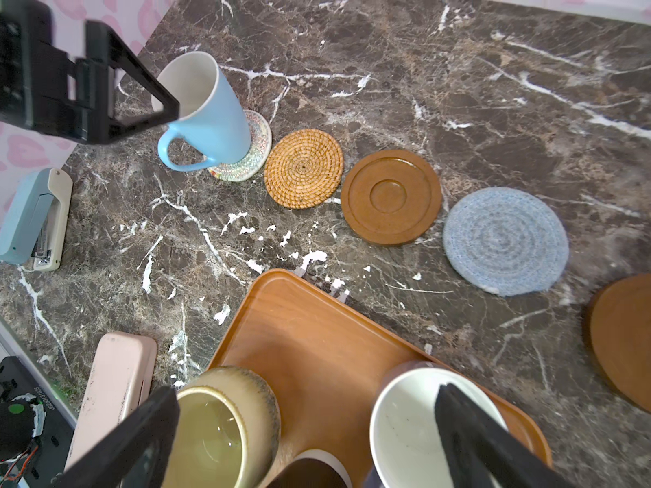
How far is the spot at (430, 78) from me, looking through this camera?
357 mm

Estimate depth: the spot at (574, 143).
307 mm

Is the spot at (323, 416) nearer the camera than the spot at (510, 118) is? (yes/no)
Yes

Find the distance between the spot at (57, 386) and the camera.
344 mm

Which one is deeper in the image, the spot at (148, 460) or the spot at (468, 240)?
The spot at (468, 240)

